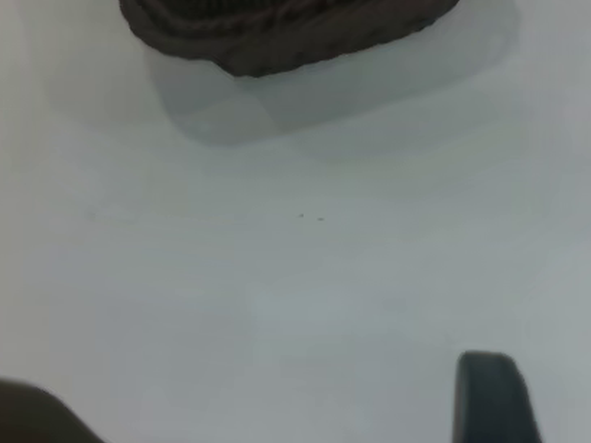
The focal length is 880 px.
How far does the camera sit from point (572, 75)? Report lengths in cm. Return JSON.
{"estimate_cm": 47.8}

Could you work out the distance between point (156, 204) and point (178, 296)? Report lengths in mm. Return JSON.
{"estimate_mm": 51}

